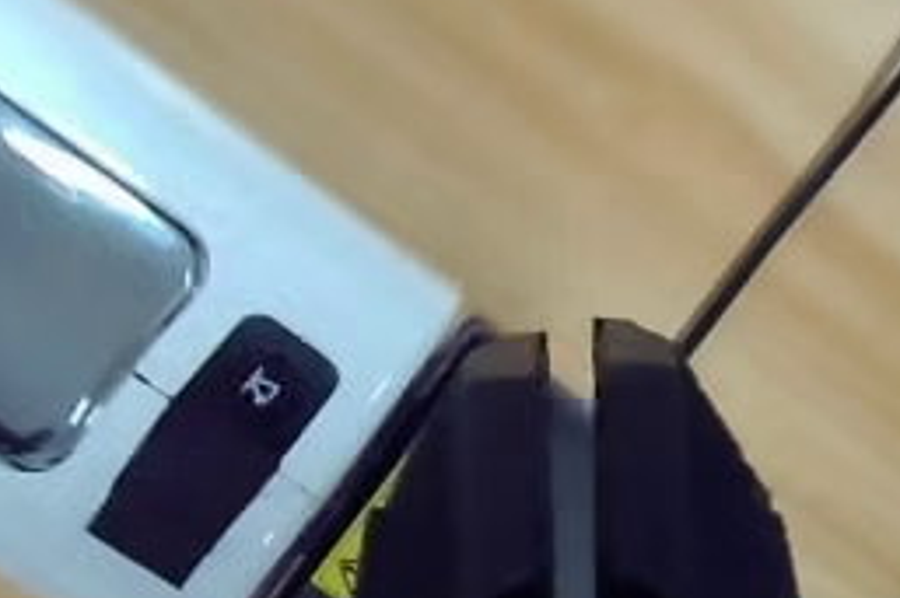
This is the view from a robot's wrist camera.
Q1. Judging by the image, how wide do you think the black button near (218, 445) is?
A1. It measures about 2.1 cm.

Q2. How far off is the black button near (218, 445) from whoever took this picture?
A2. Looks like 17.9 cm.

